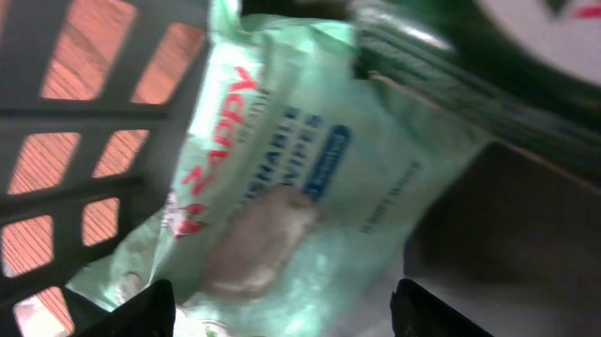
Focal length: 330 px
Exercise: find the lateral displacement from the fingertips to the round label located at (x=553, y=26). 1.5 inches to the right.
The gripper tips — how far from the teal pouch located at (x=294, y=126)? 2.0 inches.
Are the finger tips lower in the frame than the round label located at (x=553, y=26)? Yes.
